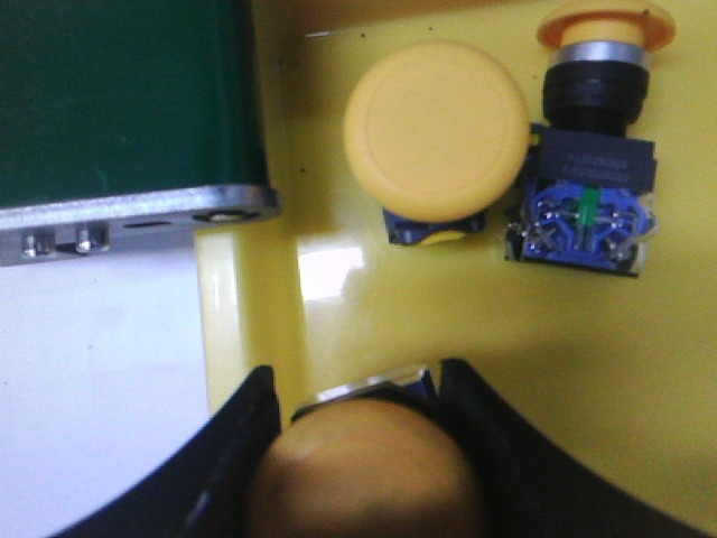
Question: If the wrist turned the camera away from the yellow tray near column 606, row 359, would it be turning left or right?
(A) left
(B) right
Answer: A

Question: If you had to point to where the yellow tray near column 606, row 359 is, would you point left or right of centre?
(A) right
(B) left
Answer: A

